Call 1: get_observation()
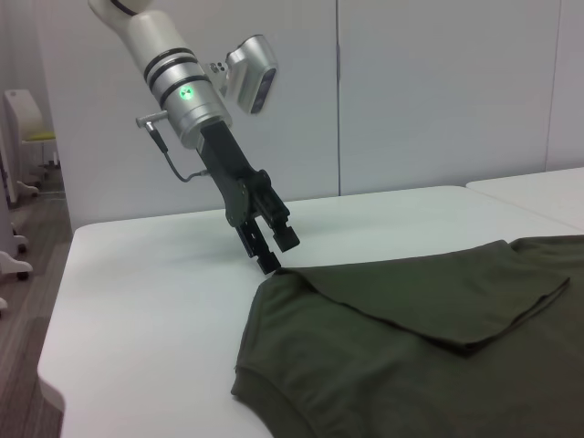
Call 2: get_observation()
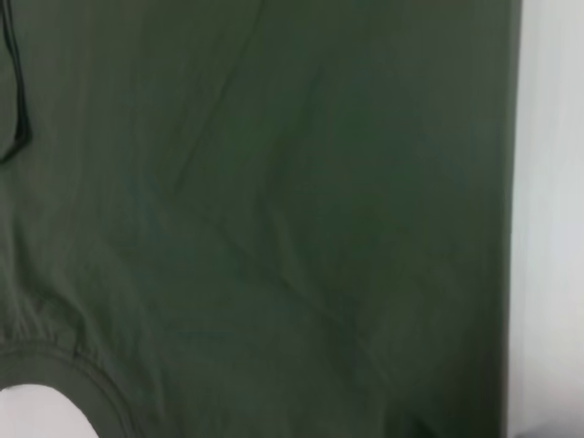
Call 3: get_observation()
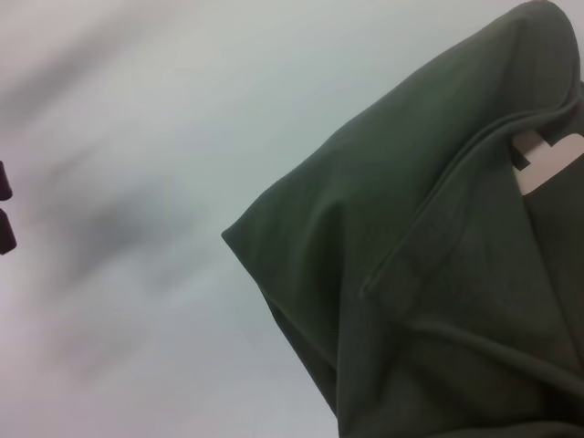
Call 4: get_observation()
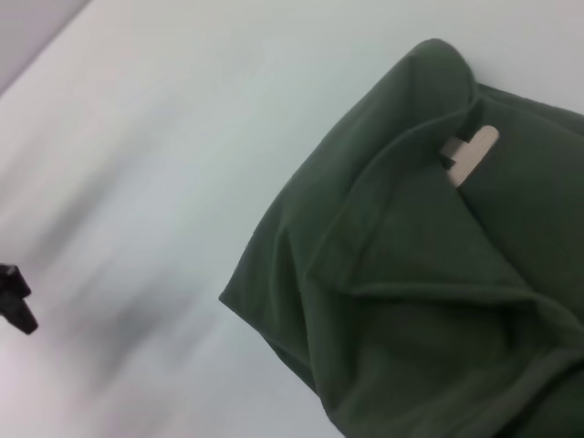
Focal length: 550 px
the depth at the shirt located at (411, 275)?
Around 0.272 metres
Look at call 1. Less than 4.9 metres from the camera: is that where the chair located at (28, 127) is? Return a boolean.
True
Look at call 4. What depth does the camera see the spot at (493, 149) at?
Around 0.331 metres
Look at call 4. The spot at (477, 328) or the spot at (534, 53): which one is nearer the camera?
The spot at (477, 328)
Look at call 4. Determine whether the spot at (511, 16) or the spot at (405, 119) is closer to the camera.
The spot at (405, 119)
